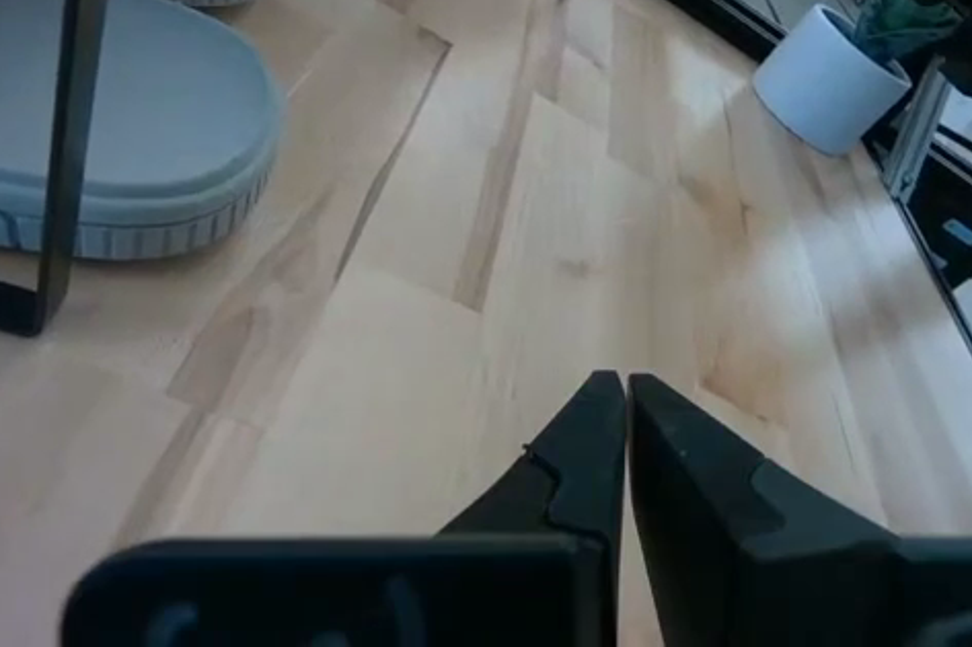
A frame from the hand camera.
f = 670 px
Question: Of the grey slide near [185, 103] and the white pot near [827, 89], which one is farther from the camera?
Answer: The white pot

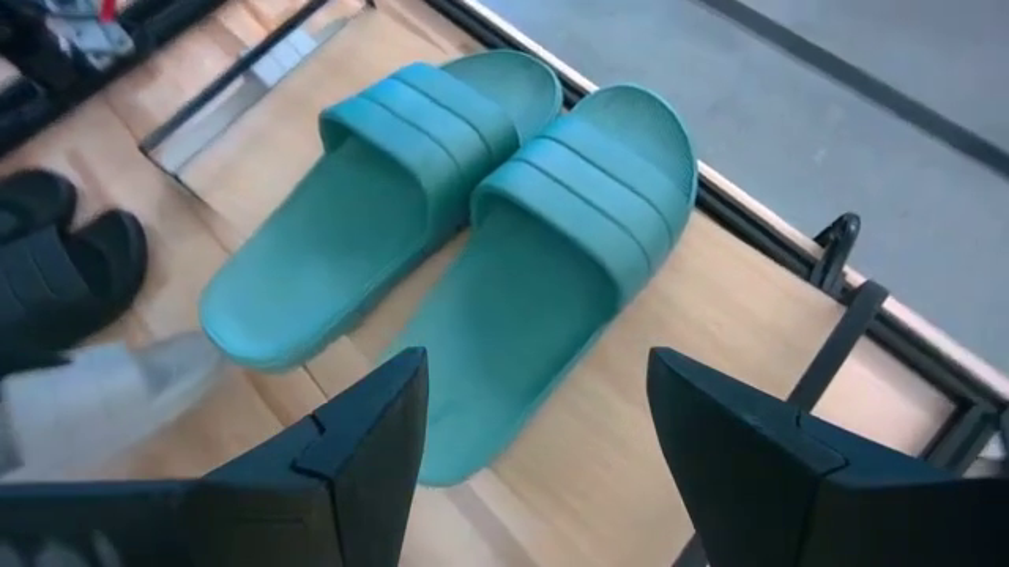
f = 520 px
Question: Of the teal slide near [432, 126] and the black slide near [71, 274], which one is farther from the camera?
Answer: The black slide

